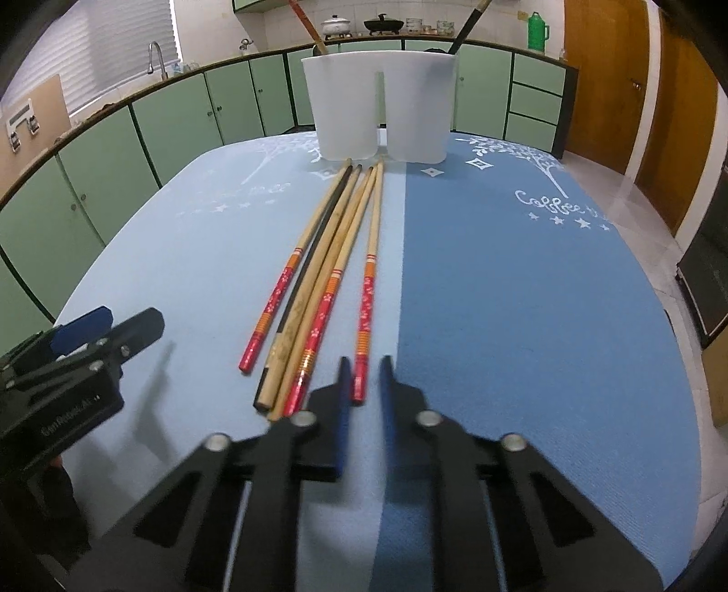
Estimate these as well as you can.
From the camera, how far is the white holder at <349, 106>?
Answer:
approximately 231 mm
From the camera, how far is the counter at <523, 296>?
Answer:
approximately 149 mm
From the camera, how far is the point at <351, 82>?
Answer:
approximately 208 mm
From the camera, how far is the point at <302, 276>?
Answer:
approximately 164 mm
